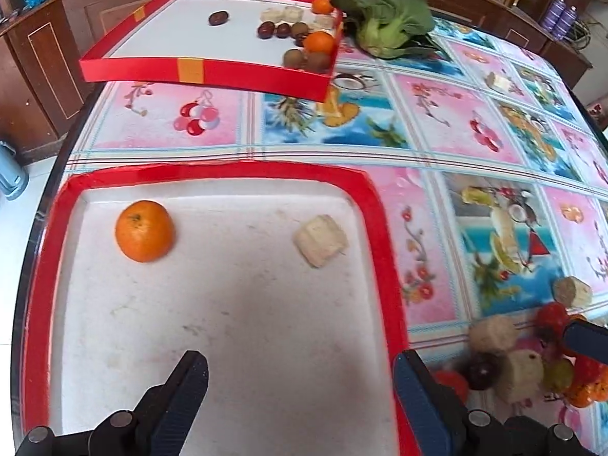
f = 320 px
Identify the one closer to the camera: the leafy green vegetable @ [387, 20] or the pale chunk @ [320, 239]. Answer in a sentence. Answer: From the camera's viewpoint, the closer of the leafy green vegetable @ [387, 20] and the pale chunk @ [320, 239] is the pale chunk.
